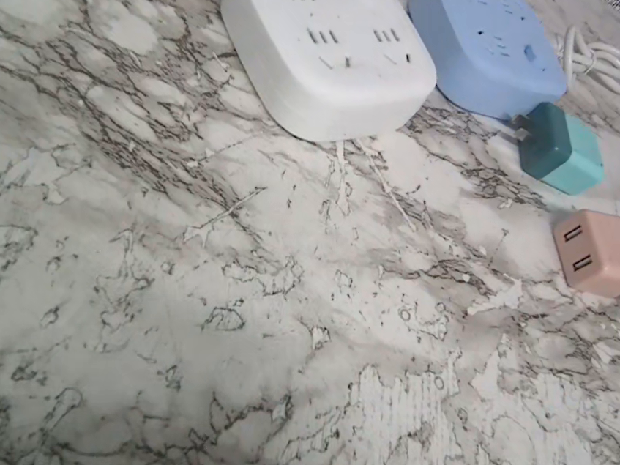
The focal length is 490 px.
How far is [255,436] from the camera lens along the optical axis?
0.17 metres

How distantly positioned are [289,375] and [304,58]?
0.420 ft

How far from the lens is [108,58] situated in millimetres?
213

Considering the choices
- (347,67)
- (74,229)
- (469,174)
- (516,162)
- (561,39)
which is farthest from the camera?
(561,39)

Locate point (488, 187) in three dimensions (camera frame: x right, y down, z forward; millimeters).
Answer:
(106, -25, 292)

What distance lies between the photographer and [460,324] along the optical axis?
234mm

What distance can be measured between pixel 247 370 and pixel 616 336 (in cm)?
22.7

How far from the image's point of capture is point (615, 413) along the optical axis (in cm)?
25.4

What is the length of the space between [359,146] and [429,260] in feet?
0.22

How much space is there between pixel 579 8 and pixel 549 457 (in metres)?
0.42

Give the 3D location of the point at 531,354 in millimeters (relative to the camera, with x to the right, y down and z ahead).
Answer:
(112, 58, 247)

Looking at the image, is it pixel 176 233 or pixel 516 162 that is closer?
pixel 176 233

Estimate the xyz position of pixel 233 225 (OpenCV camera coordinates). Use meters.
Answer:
(-0.031, -0.002, 0.203)

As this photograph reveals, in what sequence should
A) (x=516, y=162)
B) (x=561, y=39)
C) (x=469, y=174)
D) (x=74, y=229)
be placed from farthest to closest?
1. (x=561, y=39)
2. (x=516, y=162)
3. (x=469, y=174)
4. (x=74, y=229)

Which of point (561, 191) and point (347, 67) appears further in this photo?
point (561, 191)

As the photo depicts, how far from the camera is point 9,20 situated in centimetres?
20.0

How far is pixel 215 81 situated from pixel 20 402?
151mm

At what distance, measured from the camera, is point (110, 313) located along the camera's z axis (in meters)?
0.17

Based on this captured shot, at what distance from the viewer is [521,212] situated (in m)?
0.30

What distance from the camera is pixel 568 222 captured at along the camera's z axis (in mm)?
291

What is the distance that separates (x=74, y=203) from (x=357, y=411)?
129 mm

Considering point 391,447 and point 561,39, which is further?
point 561,39

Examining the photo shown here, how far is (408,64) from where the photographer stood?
0.839 ft
